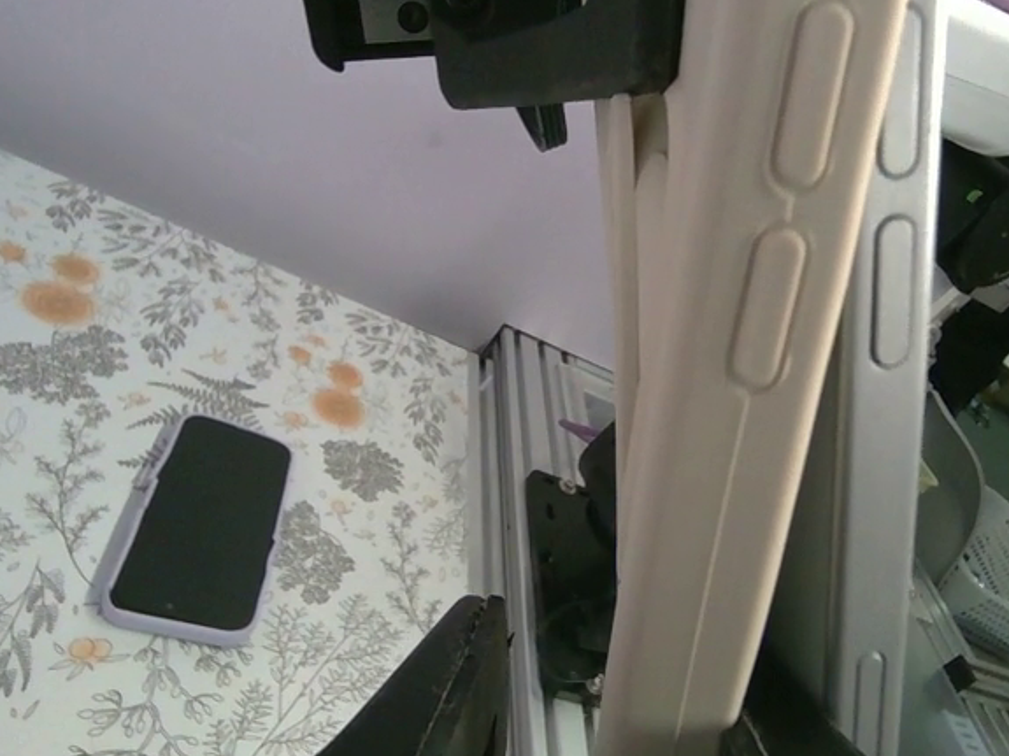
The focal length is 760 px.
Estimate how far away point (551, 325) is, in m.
0.820
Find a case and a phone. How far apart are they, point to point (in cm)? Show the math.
Case: pixel (144, 623), depth: about 37.5 cm
Phone: pixel (190, 549), depth: about 41.2 cm
Difference across the image: about 2.8 cm
Depth difference = 41.2 - 37.5 = 3.7 cm
Straight-line distance = sqrt(difference across the image^2 + depth difference^2) = sqrt(2.8^2 + 3.7^2) = 4.6 cm
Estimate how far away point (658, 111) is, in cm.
8.6
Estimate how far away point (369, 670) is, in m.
0.434
